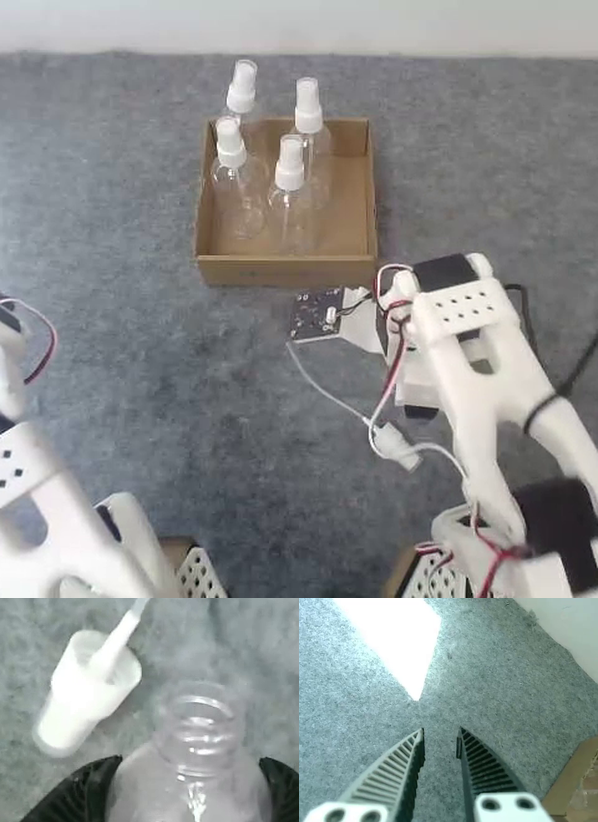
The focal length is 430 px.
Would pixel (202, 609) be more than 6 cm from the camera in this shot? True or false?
true

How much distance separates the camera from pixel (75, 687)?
13.0 cm

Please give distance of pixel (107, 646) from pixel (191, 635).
2.6 cm

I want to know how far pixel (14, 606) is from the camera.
14.3 cm

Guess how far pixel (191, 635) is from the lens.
13.2 cm

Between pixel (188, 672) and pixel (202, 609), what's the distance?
2.2 cm

